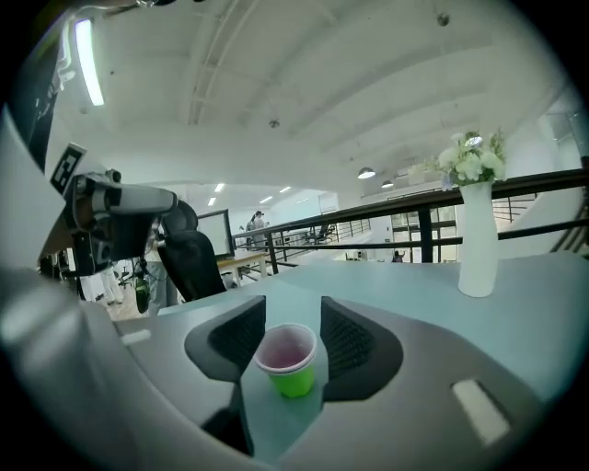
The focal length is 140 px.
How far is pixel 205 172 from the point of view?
2.424m

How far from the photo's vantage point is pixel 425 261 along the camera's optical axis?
1.808 feet

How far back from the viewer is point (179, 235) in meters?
0.448

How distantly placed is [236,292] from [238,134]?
3437 millimetres

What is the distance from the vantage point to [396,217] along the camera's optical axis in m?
6.119

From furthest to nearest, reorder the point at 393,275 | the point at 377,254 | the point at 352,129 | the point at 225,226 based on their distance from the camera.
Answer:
the point at 377,254, the point at 352,129, the point at 225,226, the point at 393,275

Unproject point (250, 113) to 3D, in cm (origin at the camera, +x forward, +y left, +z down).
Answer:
(229.5, 94.9, -245.4)

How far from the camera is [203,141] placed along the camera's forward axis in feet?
7.300

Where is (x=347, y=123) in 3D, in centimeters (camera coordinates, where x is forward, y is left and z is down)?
(307.4, -136.3, -291.6)

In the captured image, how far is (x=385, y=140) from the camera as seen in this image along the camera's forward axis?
355.6cm

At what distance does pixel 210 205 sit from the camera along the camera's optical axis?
583.7 cm

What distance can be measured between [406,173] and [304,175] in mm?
4028

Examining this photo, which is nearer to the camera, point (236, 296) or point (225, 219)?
point (236, 296)

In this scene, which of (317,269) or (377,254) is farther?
(377,254)

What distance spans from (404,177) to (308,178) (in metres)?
3.840

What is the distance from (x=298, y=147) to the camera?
12.513 ft

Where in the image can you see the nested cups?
(287, 361)

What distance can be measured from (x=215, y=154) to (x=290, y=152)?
207.2cm
